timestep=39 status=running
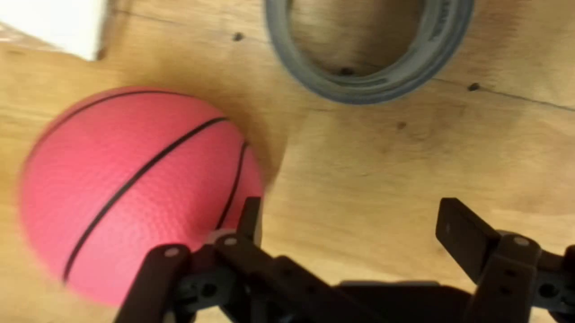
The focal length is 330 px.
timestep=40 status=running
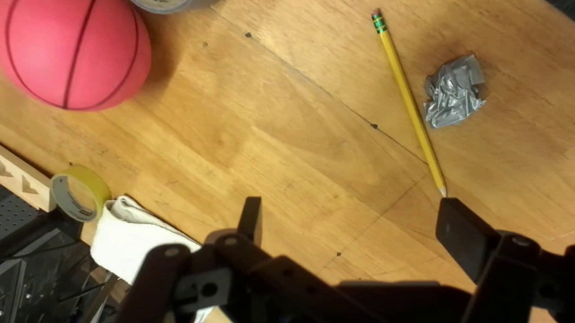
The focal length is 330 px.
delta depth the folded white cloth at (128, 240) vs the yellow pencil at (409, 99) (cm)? 20.3 cm.
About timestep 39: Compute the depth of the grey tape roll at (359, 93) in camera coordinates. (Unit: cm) 16.2 cm.
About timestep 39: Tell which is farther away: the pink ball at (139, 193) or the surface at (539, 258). The pink ball at (139, 193).
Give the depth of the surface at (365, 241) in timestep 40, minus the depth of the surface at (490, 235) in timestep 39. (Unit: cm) 24.6 cm.
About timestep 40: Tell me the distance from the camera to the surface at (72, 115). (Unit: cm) 42.4 cm.
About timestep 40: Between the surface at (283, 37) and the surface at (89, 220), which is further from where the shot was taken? The surface at (89, 220).
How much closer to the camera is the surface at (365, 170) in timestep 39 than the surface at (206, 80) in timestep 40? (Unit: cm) 11.2 cm.
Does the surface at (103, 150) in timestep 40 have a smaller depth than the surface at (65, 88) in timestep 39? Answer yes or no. No.
